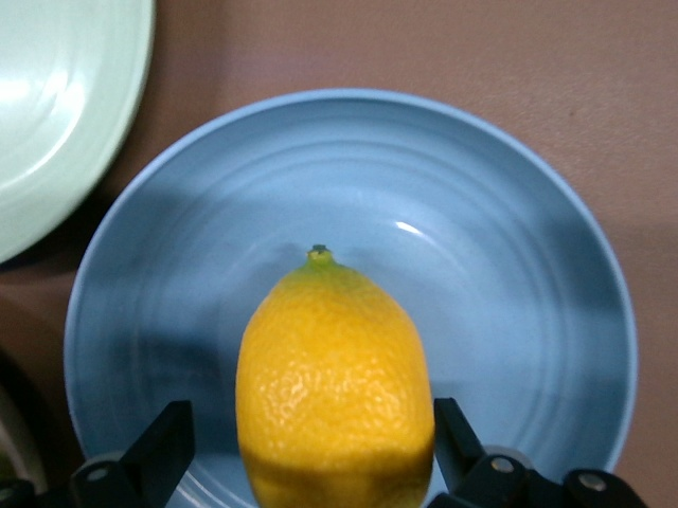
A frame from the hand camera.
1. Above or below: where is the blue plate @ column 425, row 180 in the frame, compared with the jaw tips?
In the frame, the blue plate @ column 425, row 180 is above the jaw tips.
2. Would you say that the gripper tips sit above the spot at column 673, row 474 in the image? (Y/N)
Y.
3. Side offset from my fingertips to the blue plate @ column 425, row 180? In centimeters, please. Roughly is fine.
Best guess: 4 cm to the right.
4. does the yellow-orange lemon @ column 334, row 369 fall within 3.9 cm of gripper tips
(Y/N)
N
